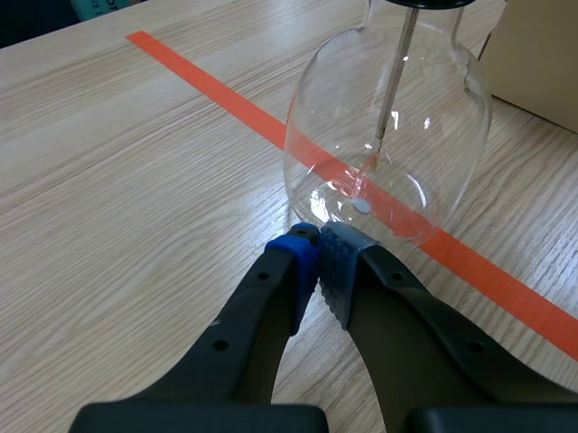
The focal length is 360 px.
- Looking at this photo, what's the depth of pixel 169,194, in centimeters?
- 21.9 cm.
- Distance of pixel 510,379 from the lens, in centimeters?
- 5.9 cm.
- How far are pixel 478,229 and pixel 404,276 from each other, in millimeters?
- 133 mm.
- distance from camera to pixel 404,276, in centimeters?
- 9.2 cm.
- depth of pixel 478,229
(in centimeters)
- 20.0 cm.
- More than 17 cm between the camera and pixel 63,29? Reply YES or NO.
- YES.
